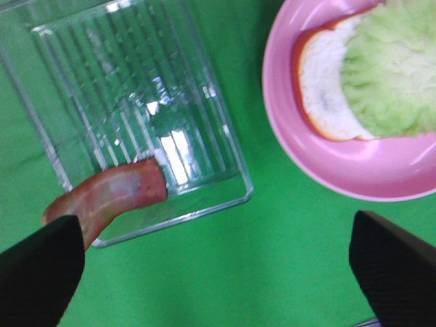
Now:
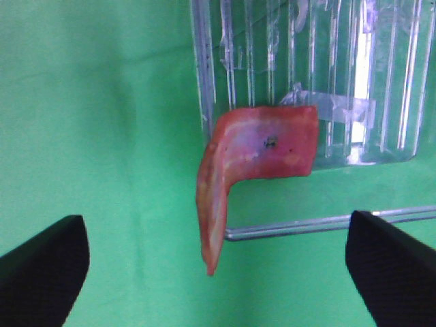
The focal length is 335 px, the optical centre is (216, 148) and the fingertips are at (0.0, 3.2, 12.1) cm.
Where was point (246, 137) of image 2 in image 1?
[119, 185]
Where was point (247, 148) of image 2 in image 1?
[121, 192]
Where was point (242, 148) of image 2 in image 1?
[117, 192]
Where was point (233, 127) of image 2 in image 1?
[104, 181]
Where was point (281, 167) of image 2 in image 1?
[147, 198]
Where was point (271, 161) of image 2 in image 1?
[141, 197]
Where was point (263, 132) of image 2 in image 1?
[130, 180]
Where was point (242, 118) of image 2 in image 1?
[111, 174]
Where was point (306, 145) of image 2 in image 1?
[157, 182]
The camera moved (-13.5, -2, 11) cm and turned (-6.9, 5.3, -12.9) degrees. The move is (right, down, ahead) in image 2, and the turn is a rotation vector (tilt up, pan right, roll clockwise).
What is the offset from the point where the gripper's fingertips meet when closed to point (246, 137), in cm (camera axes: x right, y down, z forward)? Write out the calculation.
Same point in image 1: (119, 185)
Lens distortion: small
With the camera's turn undone = (119, 185) rotated by (6.9, -5.3, 12.9) degrees = (83, 119)
Disparity in x = 83 − 246 = -163 px
Pixels from centre = 83 − 216 = -133 px
Depth = (focal length × move right − pixels from centre × move ahead) / disparity = (335 × (-13.5) − (-133) × 11) / (-163) = (-4522.5 − (-1463)) / (-163) = -3059.5 / (-163) = 18.8 cm
Right of the camera = (x − centre x) × depth / focal length = (246 − 216) × 18.8 / 335 = 1.7 cm
Down from the camera = (y − centre y) × depth / focal length = (137 − 148) × 18.8 / 335 = -0.6 cm
Offset = (right, down, depth) − fingertips = (1.7, -0.6, 18.8) − (0.0, 3.2, 12.1) = (1.7, -3.8, 6.7) cm
Between the fingers? no
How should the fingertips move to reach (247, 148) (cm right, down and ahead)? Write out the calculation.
Same point in image 1: (121, 192)
Lens distortion: small
With the camera's turn undone = (121, 192) rotated by (6.9, -5.3, 12.9) degrees = (84, 126)
Disparity in x = 84 − 247 = -163 px
Pixels from centre = 84 − 216 = -132 px
Depth = (focal length × move right − pixels from centre × move ahead) / disparity = (335 × (-13.5) − (-132) × 11) / (-163) = (-4522.5 − (-1452)) / (-163) = -3070.5 / (-163) = 18.8 cm
Right of the camera = (x − centre x) × depth / focal length = (247 − 216) × 18.8 / 335 = 1.7 cm
Down from the camera = (y − centre y) × depth / focal length = (148 − 148) × 18.8 / 335 = 0.0 cm
Offset = (right, down, depth) − fingertips = (1.7, 0.0, 18.8) − (0.0, 3.2, 12.1) = (1.7, -3.2, 6.7) cm
Between the fingers? no
